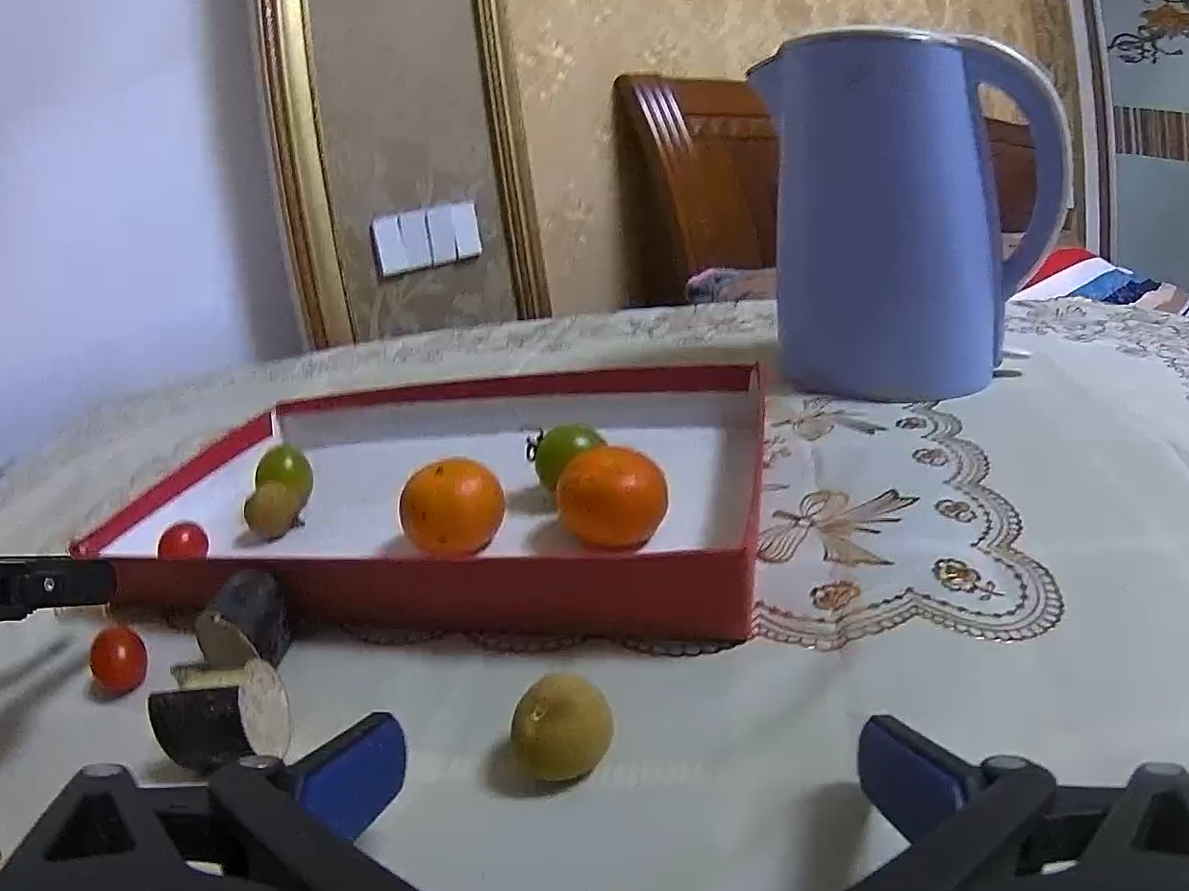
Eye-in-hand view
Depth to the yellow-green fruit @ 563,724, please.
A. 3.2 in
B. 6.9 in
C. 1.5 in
B. 6.9 in
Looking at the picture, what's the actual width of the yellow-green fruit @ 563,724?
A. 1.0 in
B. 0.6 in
A. 1.0 in
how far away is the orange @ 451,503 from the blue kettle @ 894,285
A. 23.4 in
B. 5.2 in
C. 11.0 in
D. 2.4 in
C. 11.0 in
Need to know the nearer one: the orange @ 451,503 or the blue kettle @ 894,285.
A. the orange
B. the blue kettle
A. the orange
